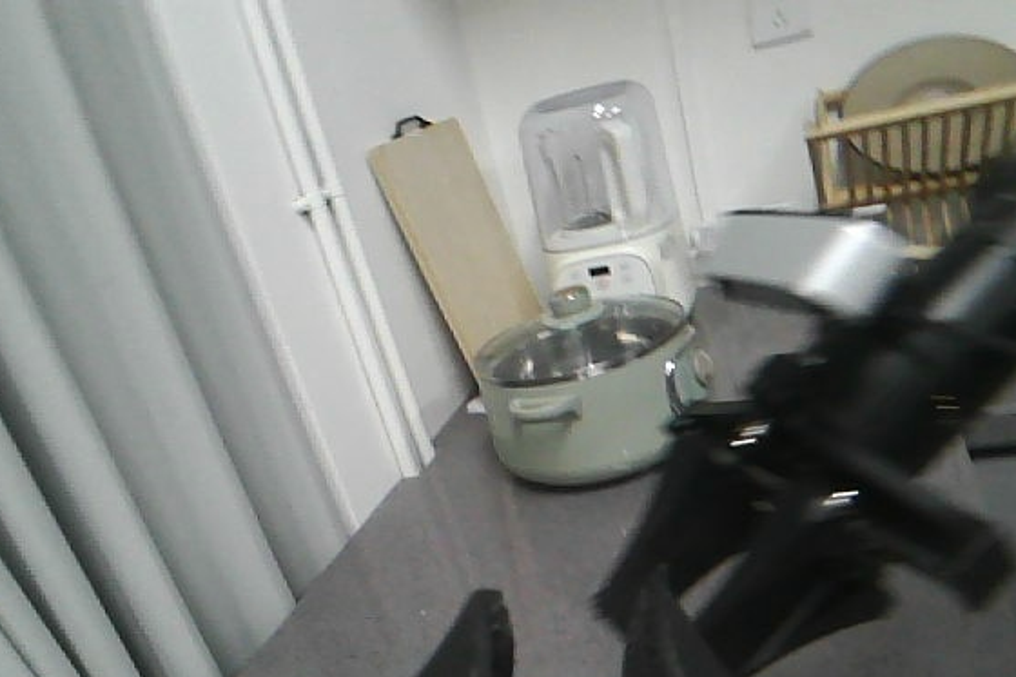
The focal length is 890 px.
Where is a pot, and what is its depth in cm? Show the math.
Pixel: (586, 385)
Opposite edges: (487, 410), (702, 354)
Size in the image = sqrt((702 - 487)^2 + (410 - 354)^2) = 222 px
Physical size ≈ 23.4 cm
Depth = focal length * physical size / size in the image = 890 * 23.4 / 222 = 93.8 cm
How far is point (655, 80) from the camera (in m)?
1.370
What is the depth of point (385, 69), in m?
1.160
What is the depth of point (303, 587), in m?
0.918
